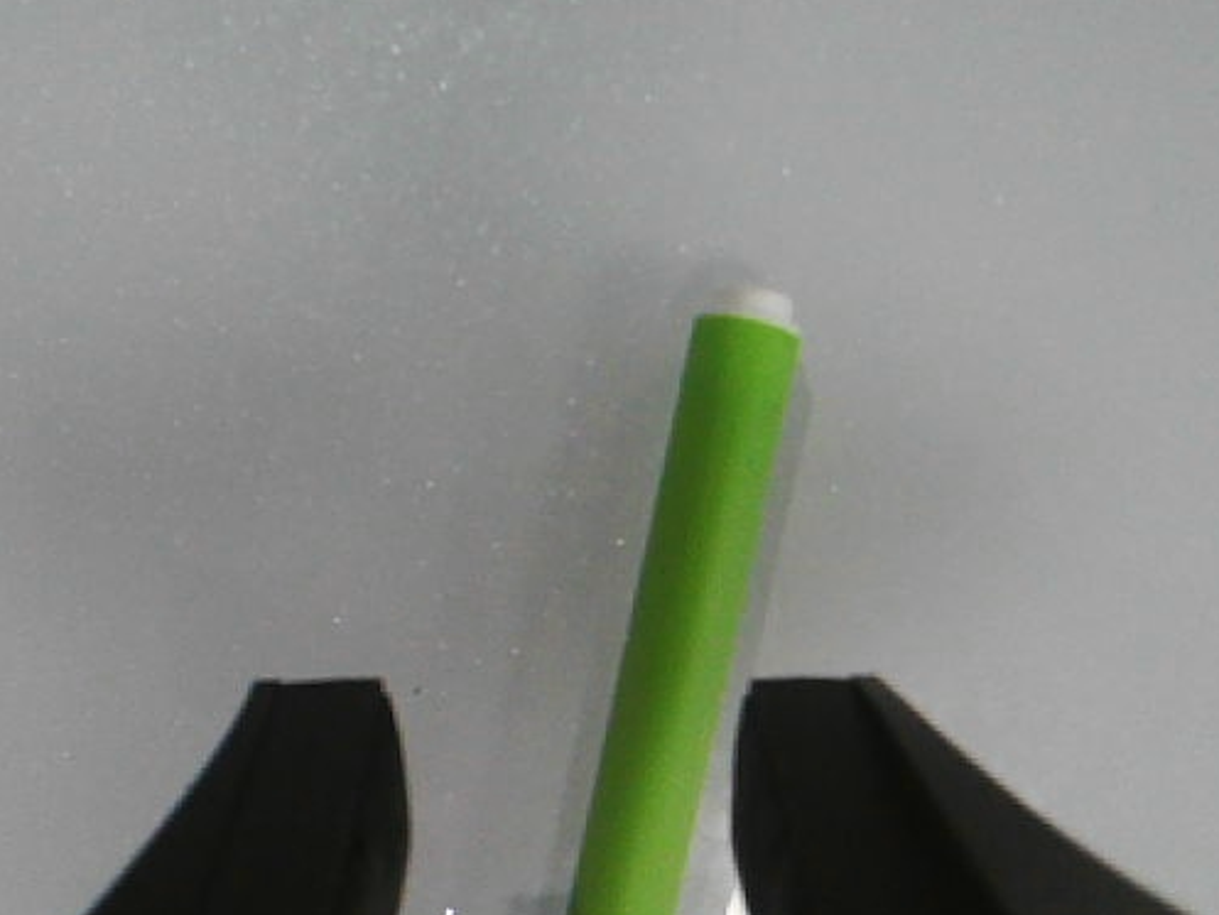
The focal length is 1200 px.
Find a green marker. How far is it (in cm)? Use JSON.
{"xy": [707, 523], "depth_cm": 16.9}
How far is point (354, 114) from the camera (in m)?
0.190
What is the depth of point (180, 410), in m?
0.189
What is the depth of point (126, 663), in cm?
18.8
